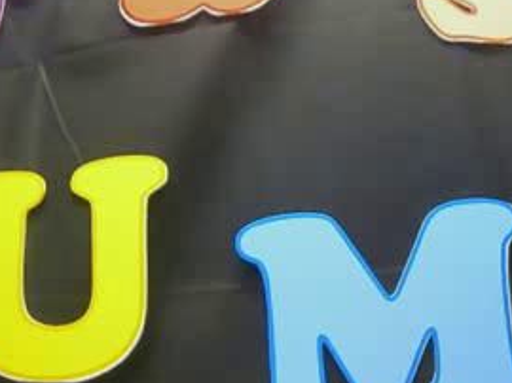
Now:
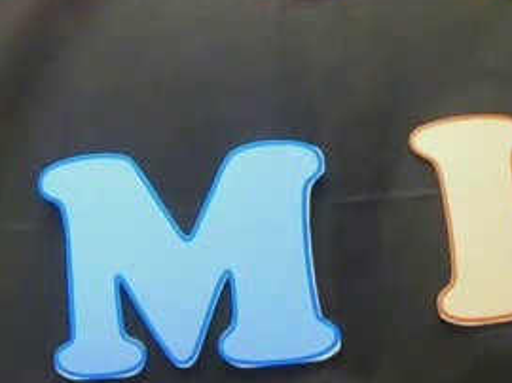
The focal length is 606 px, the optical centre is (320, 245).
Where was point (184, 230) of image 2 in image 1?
[388, 289]
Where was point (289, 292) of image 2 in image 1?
[490, 347]
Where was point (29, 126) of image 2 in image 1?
[218, 182]
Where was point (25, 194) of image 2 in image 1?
[221, 254]
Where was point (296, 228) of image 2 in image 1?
[497, 285]
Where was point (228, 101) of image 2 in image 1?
[420, 157]
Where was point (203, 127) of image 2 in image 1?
[399, 185]
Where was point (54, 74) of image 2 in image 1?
[240, 130]
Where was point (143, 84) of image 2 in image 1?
[338, 141]
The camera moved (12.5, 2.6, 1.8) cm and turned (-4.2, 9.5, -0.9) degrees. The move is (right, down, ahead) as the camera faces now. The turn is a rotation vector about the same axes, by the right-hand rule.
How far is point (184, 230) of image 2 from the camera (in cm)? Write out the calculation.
Same point in image 1: (388, 289)
Lens distortion: too large to triangulate
Depth by eye ≈ 70.9 cm
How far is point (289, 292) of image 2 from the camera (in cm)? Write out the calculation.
Same point in image 1: (490, 347)
Lens distortion: too large to triangulate
Depth by eye ≈ 72.0 cm
